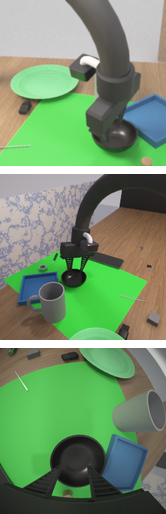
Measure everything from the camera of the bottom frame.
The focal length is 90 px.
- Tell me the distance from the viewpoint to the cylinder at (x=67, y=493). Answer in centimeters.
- Approximately 13.8 cm
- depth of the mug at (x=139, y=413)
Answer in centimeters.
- Approximately 10.5 cm
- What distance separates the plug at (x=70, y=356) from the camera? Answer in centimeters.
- Approximately 15.1 cm
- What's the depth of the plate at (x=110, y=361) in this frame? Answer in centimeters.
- Approximately 18.6 cm
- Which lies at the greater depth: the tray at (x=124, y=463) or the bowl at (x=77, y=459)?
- The tray
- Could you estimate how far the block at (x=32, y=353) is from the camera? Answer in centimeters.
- Approximately 12.4 cm
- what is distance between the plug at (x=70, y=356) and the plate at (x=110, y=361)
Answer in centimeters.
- Approximately 12.0 cm
